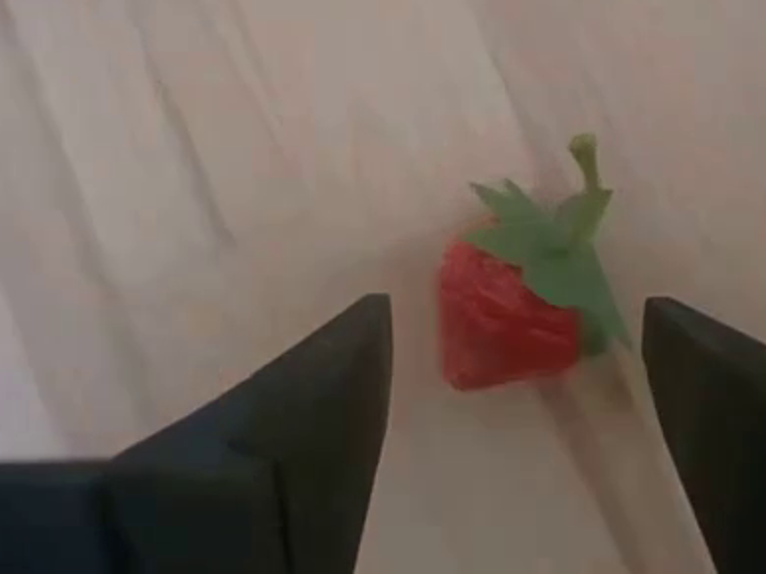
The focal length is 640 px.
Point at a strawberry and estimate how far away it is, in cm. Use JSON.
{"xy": [527, 313], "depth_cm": 11.1}
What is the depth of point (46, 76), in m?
0.141
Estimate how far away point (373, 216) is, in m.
0.134
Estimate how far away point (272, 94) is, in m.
0.138
